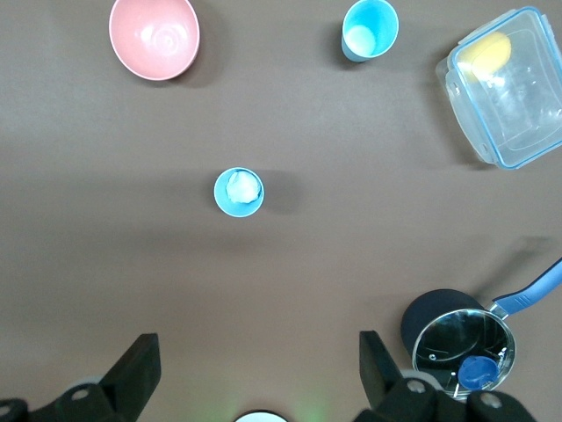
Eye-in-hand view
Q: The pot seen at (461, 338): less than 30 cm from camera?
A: no
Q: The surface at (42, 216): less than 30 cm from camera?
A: no
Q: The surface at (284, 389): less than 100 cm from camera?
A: yes
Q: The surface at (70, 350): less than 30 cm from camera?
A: no
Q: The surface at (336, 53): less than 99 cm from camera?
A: yes
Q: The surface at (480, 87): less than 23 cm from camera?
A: no
